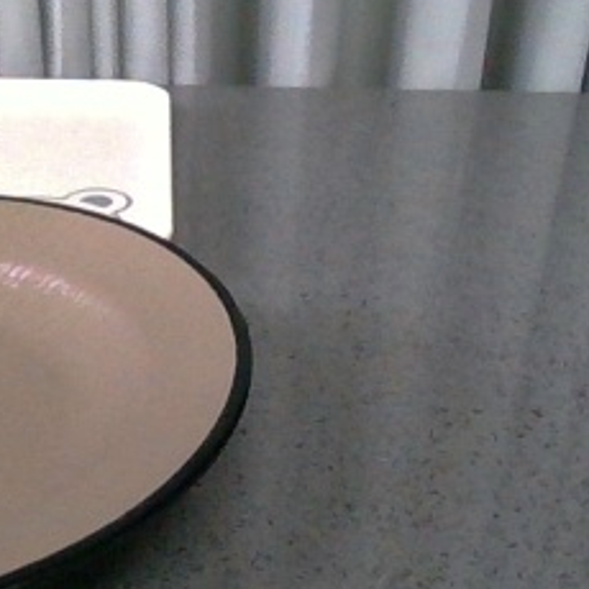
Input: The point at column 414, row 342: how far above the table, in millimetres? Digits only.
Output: 0
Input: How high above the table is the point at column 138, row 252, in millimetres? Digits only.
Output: 50
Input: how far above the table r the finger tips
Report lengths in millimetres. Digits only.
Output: 128
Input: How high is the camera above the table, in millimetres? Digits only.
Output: 198
